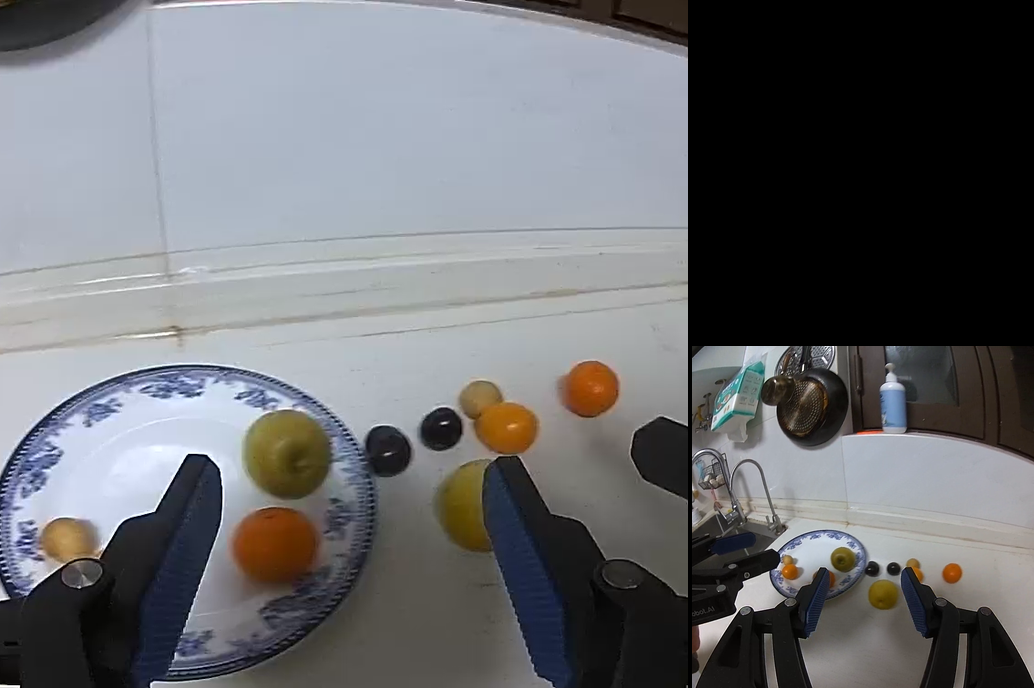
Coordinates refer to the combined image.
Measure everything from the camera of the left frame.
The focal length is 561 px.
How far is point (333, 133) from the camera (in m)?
0.390
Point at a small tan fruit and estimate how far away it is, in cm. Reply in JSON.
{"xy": [68, 536], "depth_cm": 24.5}
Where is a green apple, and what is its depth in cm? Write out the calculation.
Pixel: (288, 453)
Edge pixels: (245, 432), (327, 474)
Apparent size = √((327 − 245)² + (474 − 432)²) = 92 px
Actual size ≈ 5.0 cm
Distance from the camera = focal length × actual size ÷ apparent size = 561 × 5.0 ÷ 92 = 30.5 cm
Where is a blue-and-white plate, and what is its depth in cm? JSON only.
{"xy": [86, 434], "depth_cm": 32.3}
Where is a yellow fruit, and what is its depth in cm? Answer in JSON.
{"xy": [464, 507], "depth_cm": 26.7}
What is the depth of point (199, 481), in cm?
10.8
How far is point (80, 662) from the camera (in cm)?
5.7
